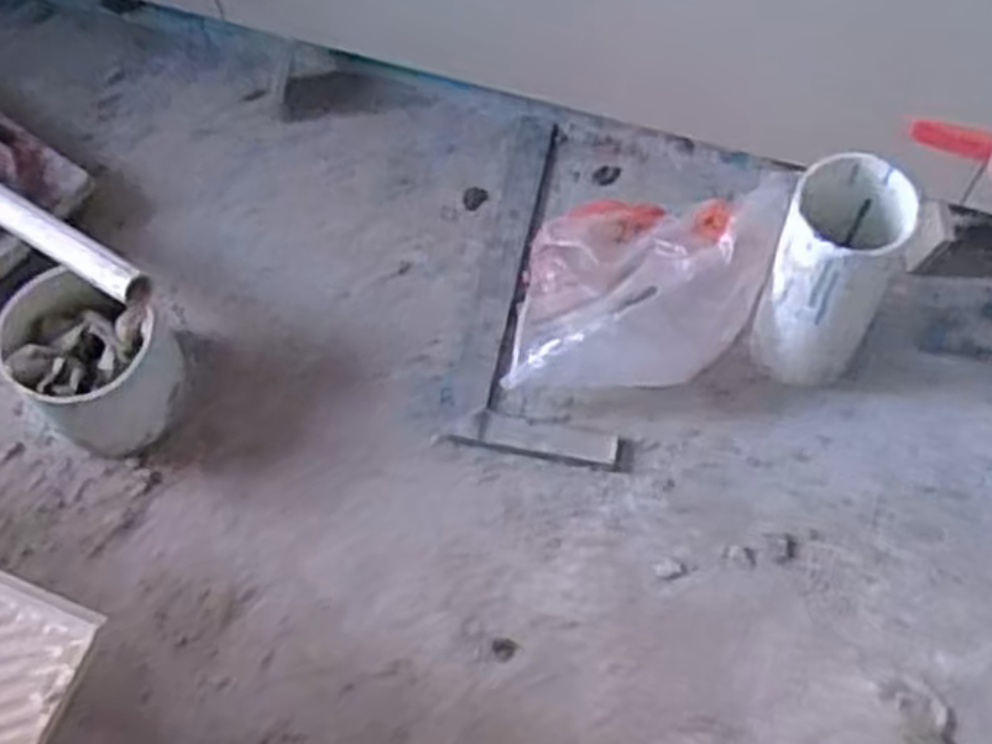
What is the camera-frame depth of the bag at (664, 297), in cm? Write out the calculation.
Edges: (503, 385), (789, 188)
Actual span across the line of sight ≈ 24.6 cm
Span in the image = √((789 - 503)² + (385 - 188)²) = 347 px
Focal length ≈ 1140 px
Depth = focal length · actual span / span in the image = 1140 · 24.6 / 347 = 80.8 cm
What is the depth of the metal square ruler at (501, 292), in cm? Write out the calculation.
Edges: (553, 122), (498, 452)
Actual span across the line of sight ≈ 25.9 cm
Span in the image = √((553 - 498)² + (452 - 122)²) = 335 px
Depth = focal length · actual span / span in the image = 1140 · 25.9 / 335 = 88.1 cm
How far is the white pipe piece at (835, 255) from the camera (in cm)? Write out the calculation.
Edges: (878, 156), (779, 381)
Actual span across the line of sight ≈ 16.7 cm
Span in the image = √((878 - 779)² + (381 - 156)²) = 246 px
Depth = focal length · actual span / span in the image = 1140 · 16.7 / 246 = 77.4 cm
